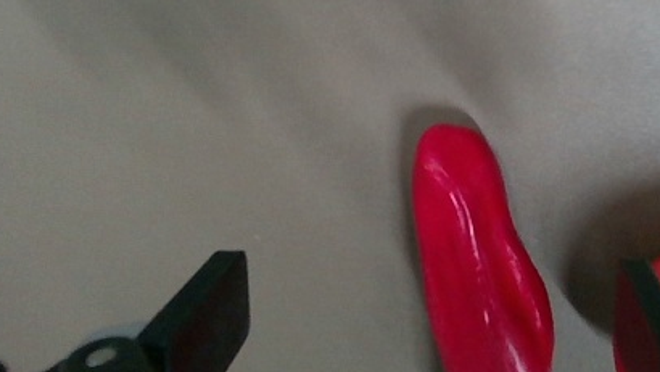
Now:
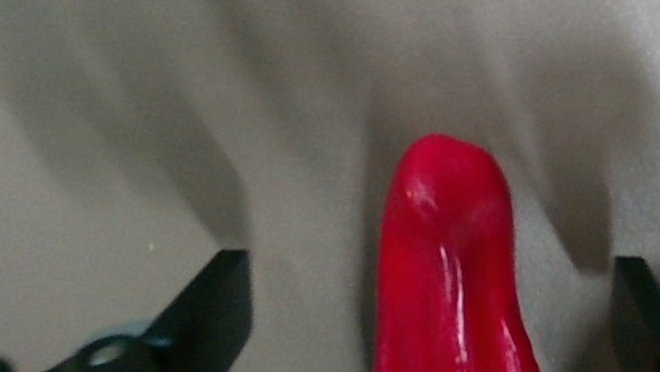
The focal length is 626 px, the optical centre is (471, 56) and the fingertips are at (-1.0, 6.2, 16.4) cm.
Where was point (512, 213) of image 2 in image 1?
[499, 168]
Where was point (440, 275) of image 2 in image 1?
[456, 216]
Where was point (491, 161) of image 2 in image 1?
[478, 136]
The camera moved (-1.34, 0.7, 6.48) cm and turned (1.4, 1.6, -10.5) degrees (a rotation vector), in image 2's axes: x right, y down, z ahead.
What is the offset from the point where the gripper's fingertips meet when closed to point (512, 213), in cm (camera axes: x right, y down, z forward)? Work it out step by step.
In image 1: (499, 168)
Lens distortion: small
Without the rotation = (499, 168) rotated by (-1.4, -1.6, 10.5) degrees = (459, 185)
Parallax in x = 459 - 512 = -53 px
Pixels from centre = 459 - 471 = -12 px
Depth = (focal length * move right - pixels from centre * move ahead) / parallax = (626 * (-1.34) - (-12) * 6.48) / (-53) = (-838.84 - (-77.76)) / (-53) = -761.08 / (-53) = 14.4 cm
Right of the camera = (x - centre x) * depth / focal length = (512 - 471) * 14.4 / 626 = 0.9 cm
Down from the camera = (y - centre y) * depth / focal length = (213 - 56) * 14.4 / 626 = 3.6 cm
Offset = (right, down, depth) - fingertips = (0.9, 3.6, 14.4) - (-1.0, 6.2, 16.4) = (1.9, -2.6, -2.0) cm
Between the fingers? no
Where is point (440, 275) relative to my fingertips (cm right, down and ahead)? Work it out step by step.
In image 1: (456, 216)
Lens distortion: small
Without the rotation = (456, 216) rotated by (-1.4, -1.6, 10.5) degrees = (408, 226)
Parallax in y = 226 - 275 = -49 px
Pixels from centre = 226 - 56 = 170 px
Depth = (focal length * move down - pixels from centre * move ahead) / parallax = (626 * 0.7 - 170 * 6.48) / (-49) = (438.2 - 1101.6) / (-49) = -663.4 / (-49) = 13.5 cm
Right of the camera = (x - centre x) * depth / focal length = (440 - 471) * 13.5 / 626 = -0.7 cm
Down from the camera = (y - centre y) * depth / focal length = (275 - 56) * 13.5 / 626 = 4.7 cm
Offset = (right, down, depth) - fingertips = (-0.7, 4.7, 13.5) - (-1.0, 6.2, 16.4) = (0.3, -1.5, -2.9) cm
Between the fingers? maybe
